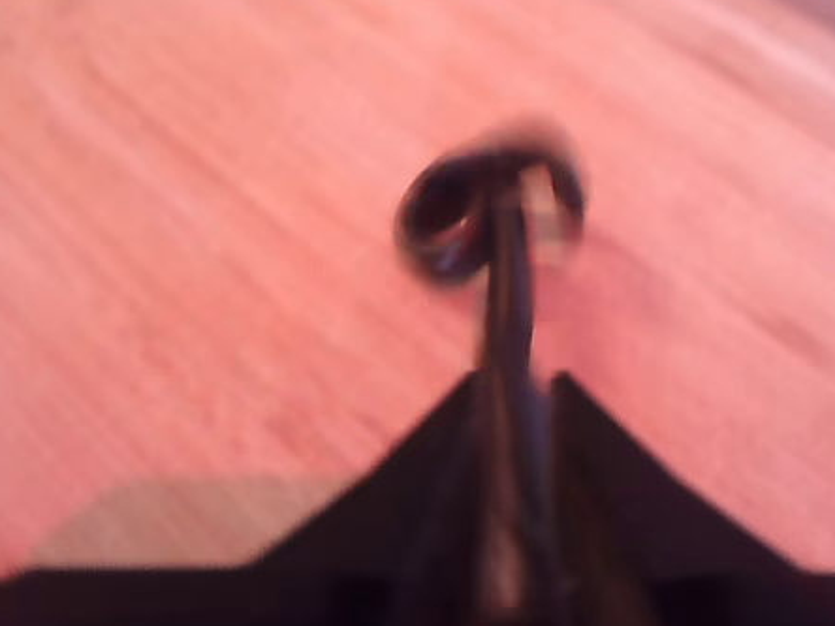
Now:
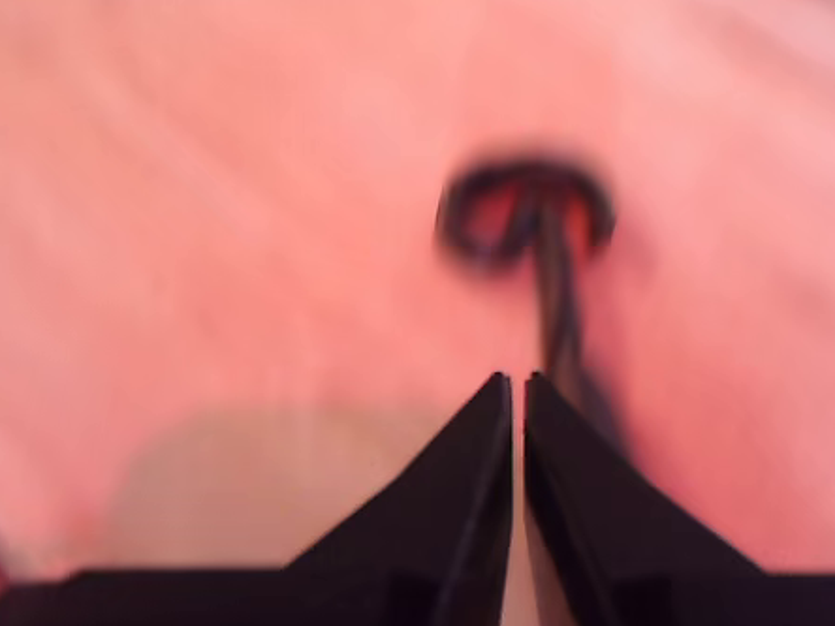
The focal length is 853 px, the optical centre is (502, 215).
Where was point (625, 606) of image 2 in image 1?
on the gripper
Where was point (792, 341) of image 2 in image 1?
[774, 359]
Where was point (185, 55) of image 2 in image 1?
[144, 46]
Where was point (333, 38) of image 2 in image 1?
[303, 37]
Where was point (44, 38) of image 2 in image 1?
out of view
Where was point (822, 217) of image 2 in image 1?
[804, 234]
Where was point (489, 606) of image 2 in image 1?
on the gripper
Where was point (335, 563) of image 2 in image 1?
on the gripper
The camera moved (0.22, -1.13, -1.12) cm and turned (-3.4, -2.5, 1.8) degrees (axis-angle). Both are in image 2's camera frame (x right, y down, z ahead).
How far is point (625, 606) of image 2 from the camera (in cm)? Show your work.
In image 1: it moves with the camera, so can't triangulate
Depth ≈ 6.8 cm
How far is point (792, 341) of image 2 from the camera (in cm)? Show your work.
In image 1: (774, 359)
Lens distortion: small
With the camera's turn undone = (774, 359) rotated by (3.4, 2.5, -1.8) degrees = (817, 300)
Disparity in y = 300 - 341 = -41 px
Pixels from centre = 300 - 215 = 85 px
Depth = (focal length × move down - pixels from centre × move ahead) / disparity = (853 × (-1.13) - 85 × (-1.12)) / (-41) = (-963.89 - (-95.2)) / (-41) = -868.69 / (-41) = 21.2 cm
